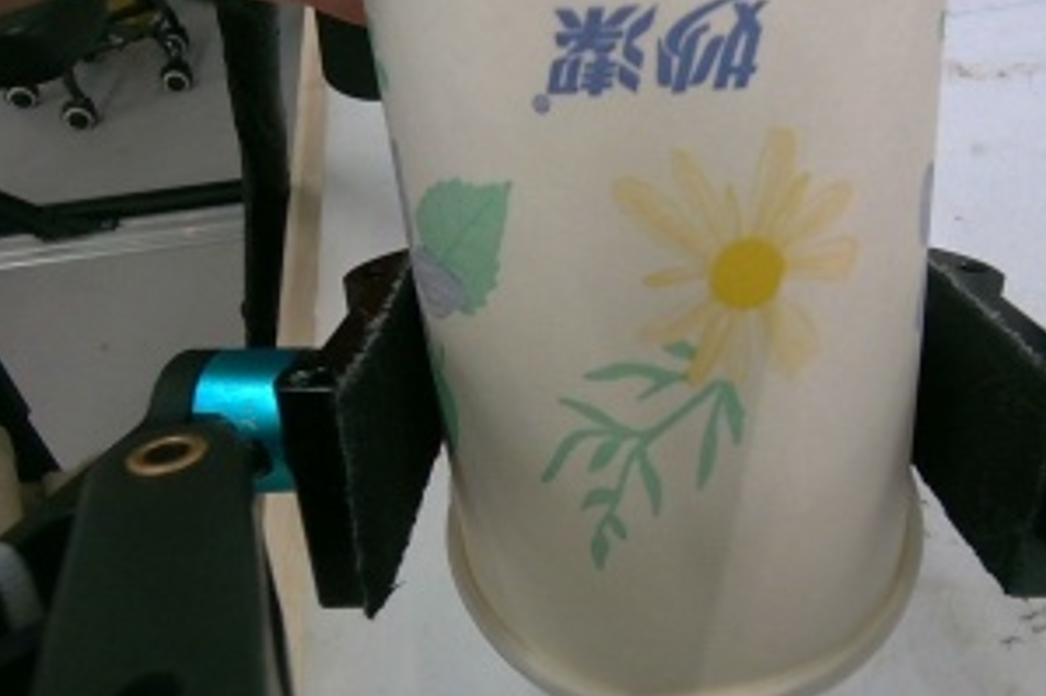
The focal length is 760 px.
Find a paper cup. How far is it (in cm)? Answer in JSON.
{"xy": [659, 85], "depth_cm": 6.7}
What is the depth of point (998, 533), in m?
0.09
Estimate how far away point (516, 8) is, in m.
0.07
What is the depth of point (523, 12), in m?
0.07
